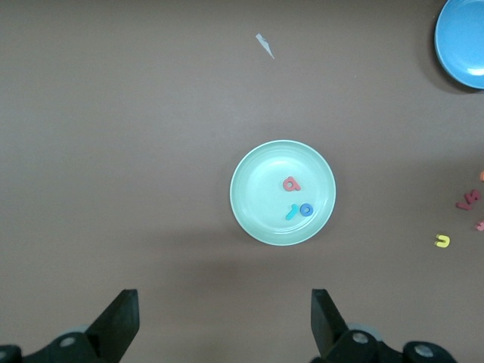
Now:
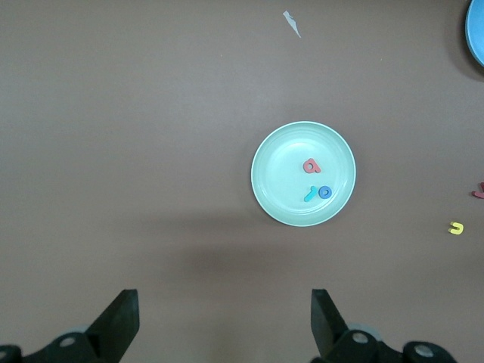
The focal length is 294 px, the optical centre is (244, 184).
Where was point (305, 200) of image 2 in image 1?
[286, 218]
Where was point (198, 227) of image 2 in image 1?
[180, 249]
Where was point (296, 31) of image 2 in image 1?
[269, 52]
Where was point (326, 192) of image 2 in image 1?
[307, 209]
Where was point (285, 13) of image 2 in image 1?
[258, 35]
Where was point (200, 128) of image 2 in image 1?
[179, 151]
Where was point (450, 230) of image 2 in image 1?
[436, 243]
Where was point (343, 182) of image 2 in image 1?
[324, 199]
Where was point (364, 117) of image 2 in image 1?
[341, 133]
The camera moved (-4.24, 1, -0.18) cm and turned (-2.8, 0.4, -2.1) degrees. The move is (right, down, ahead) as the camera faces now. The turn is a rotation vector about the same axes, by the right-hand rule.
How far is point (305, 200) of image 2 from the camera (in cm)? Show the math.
Match in image 1: (286, 218)
Lens distortion: small
Without the rotation = (286, 218) rotated by (2.8, -0.4, 2.1) degrees = (283, 205)
Disparity in x = 283 - 305 = -22 px
Pixels from centre = 283 - 244 = 39 px
Depth = (focal length * move right - pixels from centre * move ahead) / disparity = (294 * (-4.24) - 39 * (-0.18)) / (-22) = (-1246.56 - (-7.02)) / (-22) = -1239.54 / (-22) = 56.3 cm
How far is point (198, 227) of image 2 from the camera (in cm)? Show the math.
Match in image 1: (180, 249)
Lens distortion: small
Without the rotation = (180, 249) rotated by (2.8, -0.4, 2.1) degrees = (176, 232)
Disparity in x = 176 - 198 = -22 px
Pixels from centre = 176 - 244 = -68 px
Depth = (focal length * move right - pixels from centre * move ahead) / disparity = (294 * (-4.24) - (-68) * (-0.18)) / (-22) = (-1246.56 - 12.24) / (-22) = -1258.8 / (-22) = 57.2 cm
